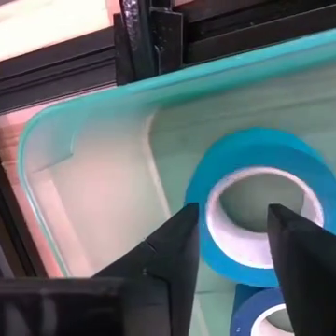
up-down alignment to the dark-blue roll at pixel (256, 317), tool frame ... down: 5 centimeters
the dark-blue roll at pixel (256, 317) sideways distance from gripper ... right: 1 centimeter
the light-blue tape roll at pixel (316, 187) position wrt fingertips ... right: 3 centimeters, up: 1 centimeter, forward: 0 centimeters
